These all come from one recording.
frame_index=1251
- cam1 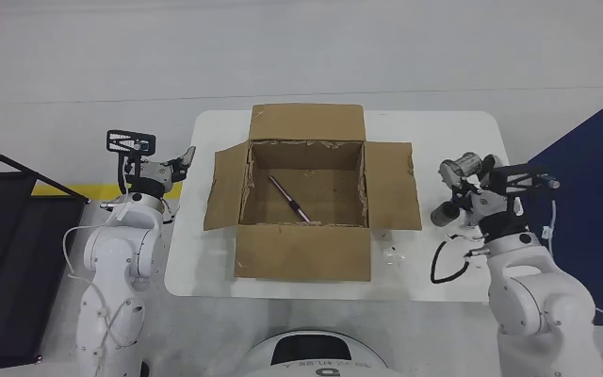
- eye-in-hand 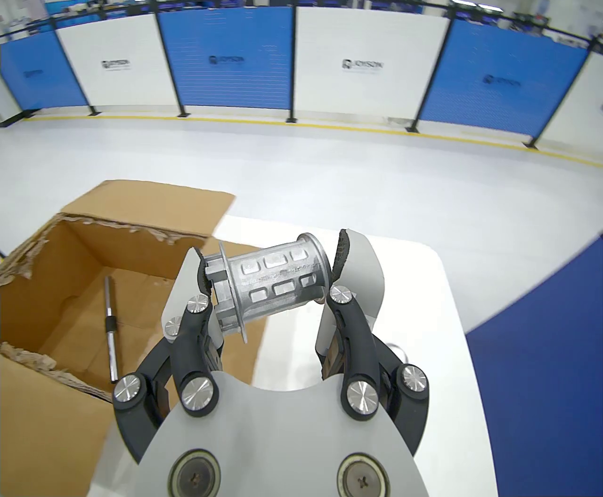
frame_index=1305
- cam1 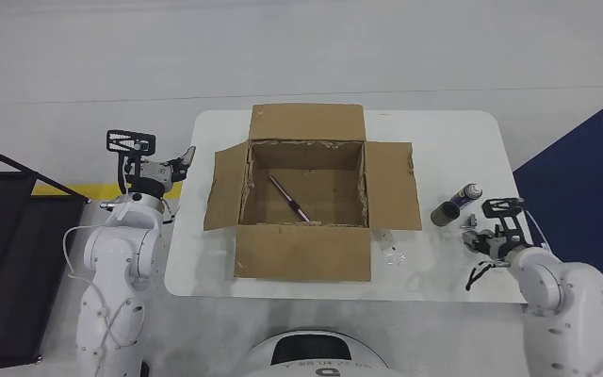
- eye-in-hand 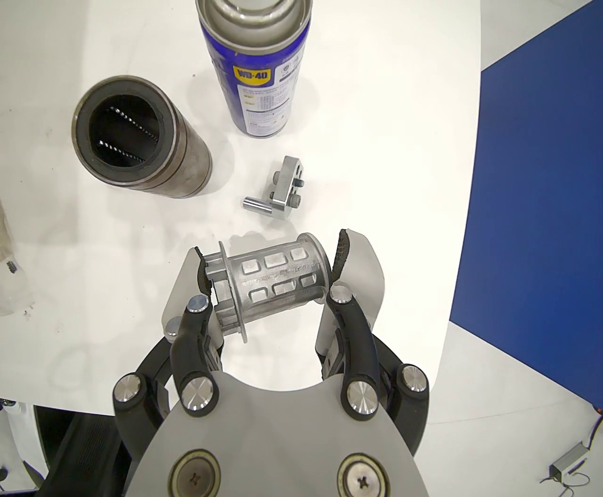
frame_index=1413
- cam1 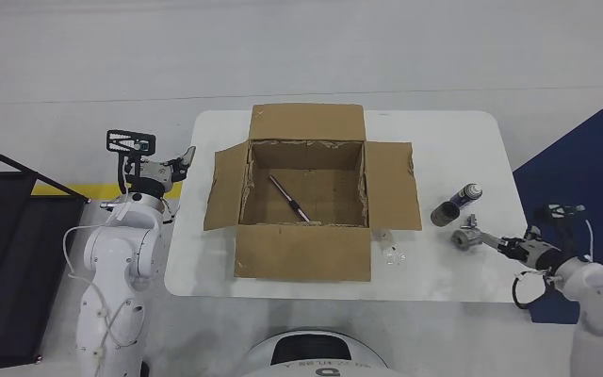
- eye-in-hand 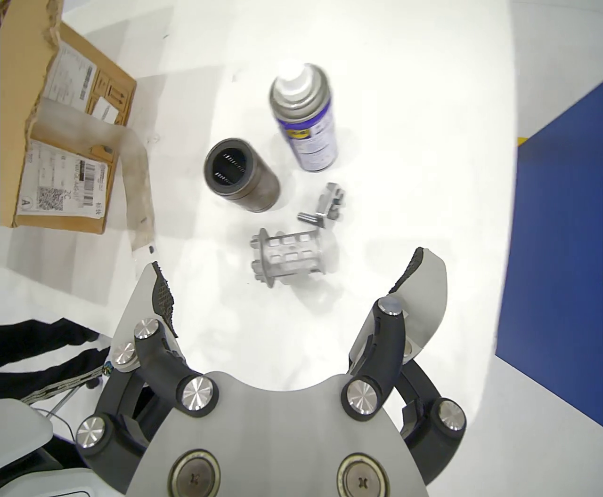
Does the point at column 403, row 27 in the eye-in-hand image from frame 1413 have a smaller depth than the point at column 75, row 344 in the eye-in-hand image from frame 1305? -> No
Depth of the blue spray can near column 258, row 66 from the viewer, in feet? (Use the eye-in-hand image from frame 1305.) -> 0.3
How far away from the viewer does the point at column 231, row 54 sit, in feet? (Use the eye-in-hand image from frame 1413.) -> 0.9
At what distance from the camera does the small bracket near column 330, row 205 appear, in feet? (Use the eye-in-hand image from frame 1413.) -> 0.7
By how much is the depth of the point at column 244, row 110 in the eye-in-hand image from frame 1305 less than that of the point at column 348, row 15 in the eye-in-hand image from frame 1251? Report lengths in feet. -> 6.0
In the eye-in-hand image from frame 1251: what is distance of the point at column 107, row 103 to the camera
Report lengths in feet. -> 9.3
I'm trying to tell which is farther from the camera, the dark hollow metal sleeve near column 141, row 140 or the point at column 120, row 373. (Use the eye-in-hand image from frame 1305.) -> point at column 120, row 373
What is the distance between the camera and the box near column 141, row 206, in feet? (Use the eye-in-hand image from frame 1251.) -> 1.3
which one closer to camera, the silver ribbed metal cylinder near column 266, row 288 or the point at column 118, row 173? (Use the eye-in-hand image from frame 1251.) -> silver ribbed metal cylinder near column 266, row 288
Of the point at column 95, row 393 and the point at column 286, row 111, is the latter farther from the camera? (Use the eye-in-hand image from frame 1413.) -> No
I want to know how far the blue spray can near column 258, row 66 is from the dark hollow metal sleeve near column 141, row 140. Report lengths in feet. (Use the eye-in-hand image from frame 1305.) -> 0.3
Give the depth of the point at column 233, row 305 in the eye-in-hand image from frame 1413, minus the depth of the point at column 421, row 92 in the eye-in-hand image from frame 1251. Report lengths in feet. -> -6.8
